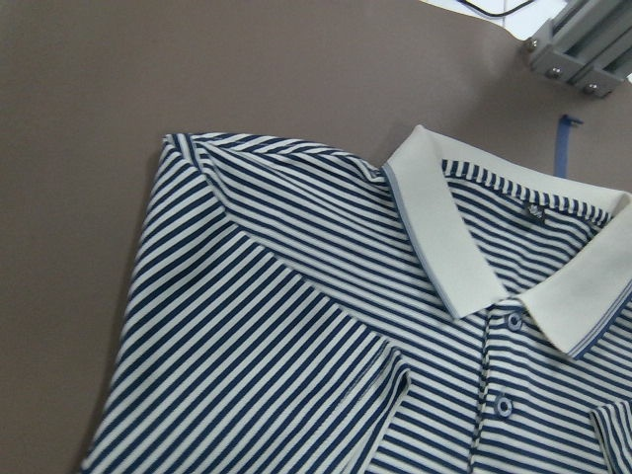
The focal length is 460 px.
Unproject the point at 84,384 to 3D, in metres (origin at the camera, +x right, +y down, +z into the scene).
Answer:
(-0.105, 0.066, 0.208)

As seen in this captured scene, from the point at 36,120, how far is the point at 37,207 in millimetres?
49

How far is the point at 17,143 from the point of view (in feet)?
0.766

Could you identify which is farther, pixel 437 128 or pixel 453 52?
pixel 453 52

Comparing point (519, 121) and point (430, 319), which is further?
point (519, 121)

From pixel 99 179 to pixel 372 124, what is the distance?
164 millimetres

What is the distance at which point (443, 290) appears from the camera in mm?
261

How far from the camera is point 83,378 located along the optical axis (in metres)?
0.209

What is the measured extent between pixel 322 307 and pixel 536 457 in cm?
14.0

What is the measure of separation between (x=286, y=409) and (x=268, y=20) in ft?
0.781

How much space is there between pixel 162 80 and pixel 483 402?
25.3cm

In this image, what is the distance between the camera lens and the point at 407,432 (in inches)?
9.17

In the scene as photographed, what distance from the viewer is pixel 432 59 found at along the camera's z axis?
32.3cm

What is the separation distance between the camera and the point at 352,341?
240mm

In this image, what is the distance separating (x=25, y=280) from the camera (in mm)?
215

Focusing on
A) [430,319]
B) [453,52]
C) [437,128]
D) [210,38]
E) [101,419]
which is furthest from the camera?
[453,52]

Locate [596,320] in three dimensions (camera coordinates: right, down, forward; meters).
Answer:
(0.170, 0.049, 0.278)

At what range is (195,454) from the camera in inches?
8.06

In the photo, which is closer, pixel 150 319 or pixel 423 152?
pixel 150 319

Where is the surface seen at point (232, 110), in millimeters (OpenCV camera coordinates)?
(-50, -77, 272)

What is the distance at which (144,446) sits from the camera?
200 mm

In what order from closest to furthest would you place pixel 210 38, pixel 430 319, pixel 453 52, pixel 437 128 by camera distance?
pixel 430 319, pixel 210 38, pixel 437 128, pixel 453 52

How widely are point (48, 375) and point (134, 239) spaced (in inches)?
2.88
